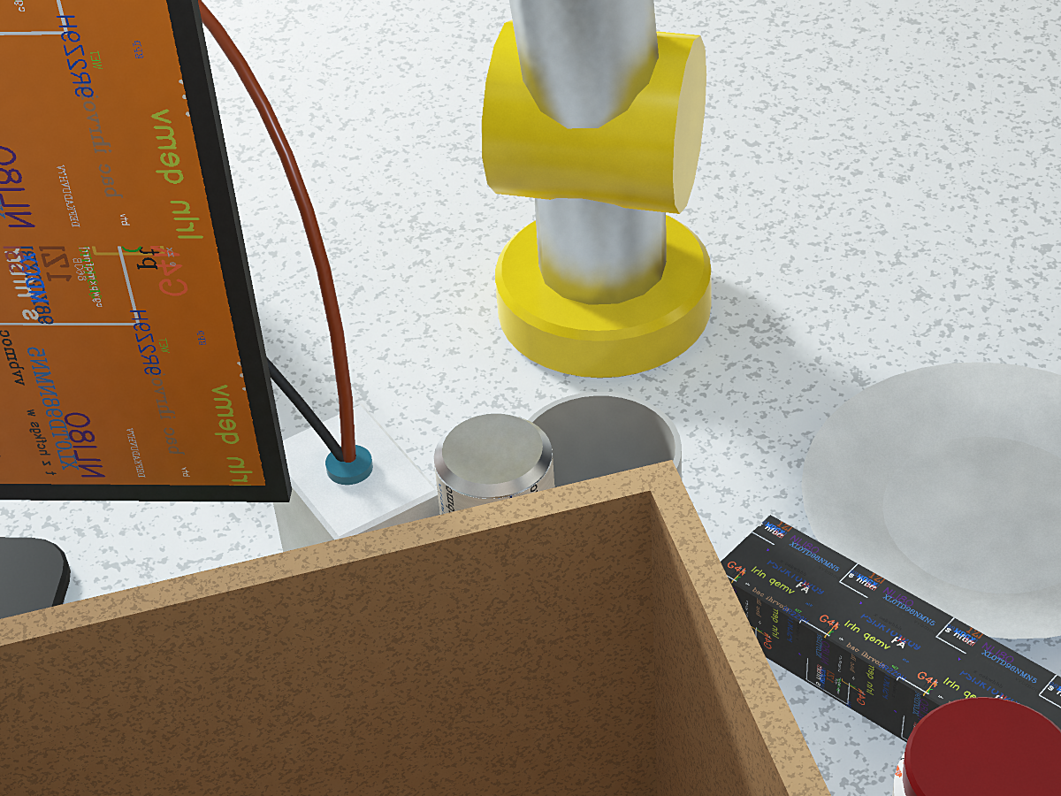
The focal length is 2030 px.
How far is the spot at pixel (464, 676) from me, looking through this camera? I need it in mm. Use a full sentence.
From where the picture was taken, the spot at pixel (464, 676) is about 799 millimetres away.
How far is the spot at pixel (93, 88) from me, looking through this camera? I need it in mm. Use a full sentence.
From where the picture was taken, the spot at pixel (93, 88) is about 747 millimetres away.
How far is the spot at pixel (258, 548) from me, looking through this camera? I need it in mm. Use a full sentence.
From where the picture was taken, the spot at pixel (258, 548) is about 1049 millimetres away.
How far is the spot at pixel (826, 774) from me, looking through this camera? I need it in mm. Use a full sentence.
From where the picture was taken, the spot at pixel (826, 774) is about 926 millimetres away.
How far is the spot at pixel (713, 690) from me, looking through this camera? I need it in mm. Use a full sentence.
From where the picture was taken, the spot at pixel (713, 690) is about 727 millimetres away.
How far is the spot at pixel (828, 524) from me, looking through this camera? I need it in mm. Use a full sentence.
From where the picture was taken, the spot at pixel (828, 524) is about 1017 millimetres away.
